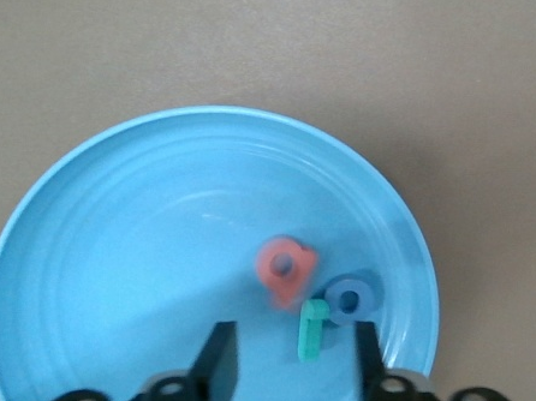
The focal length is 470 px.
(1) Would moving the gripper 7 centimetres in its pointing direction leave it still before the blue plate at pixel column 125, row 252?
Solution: no
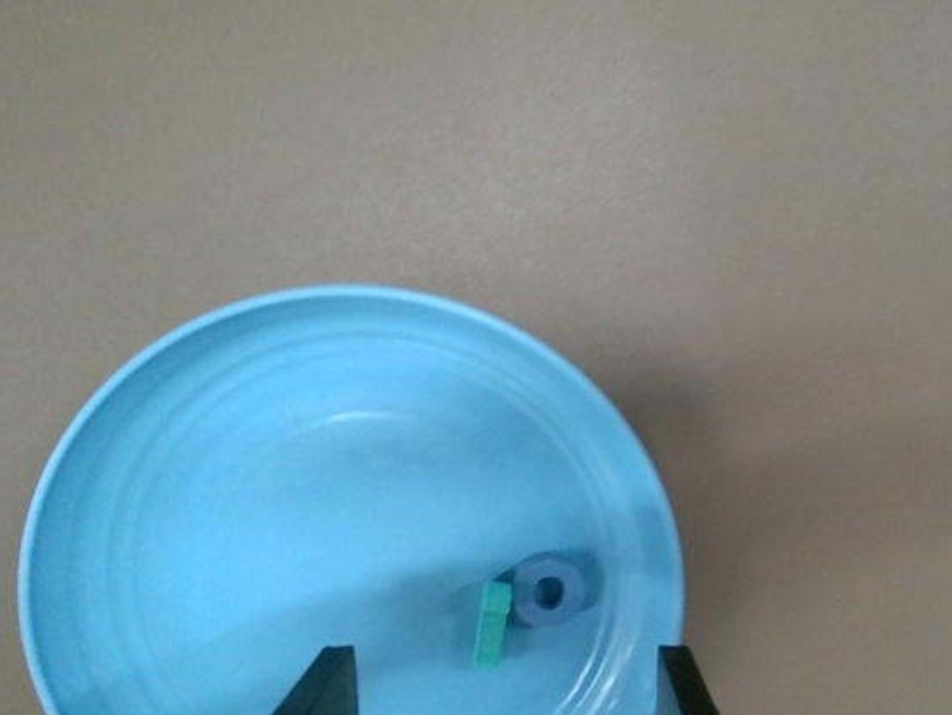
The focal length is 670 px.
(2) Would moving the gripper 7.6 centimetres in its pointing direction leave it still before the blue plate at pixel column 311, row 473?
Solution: no
